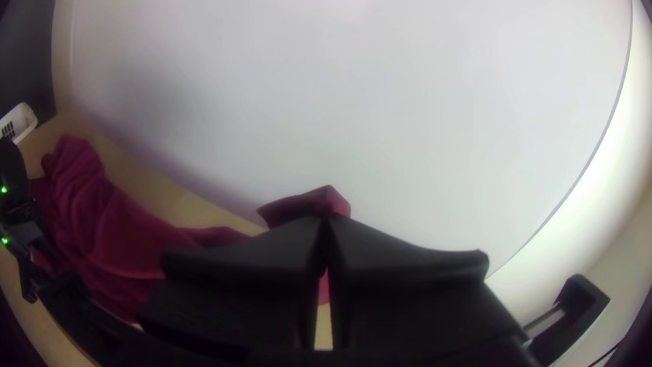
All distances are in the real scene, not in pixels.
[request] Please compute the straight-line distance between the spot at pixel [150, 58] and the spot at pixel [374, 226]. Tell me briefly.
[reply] Looks like 670 millimeters.
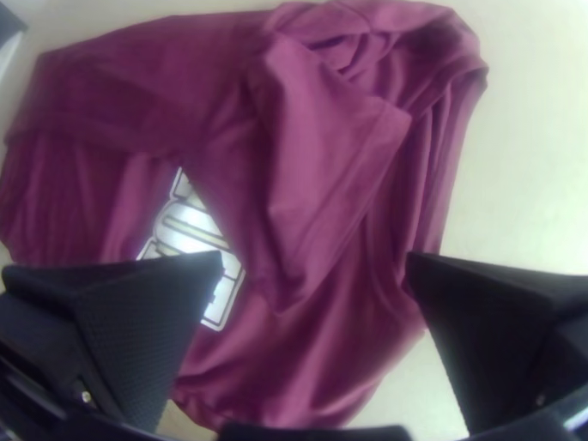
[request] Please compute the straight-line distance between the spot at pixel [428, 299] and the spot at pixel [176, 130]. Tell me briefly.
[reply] Looks like 219 millimeters.
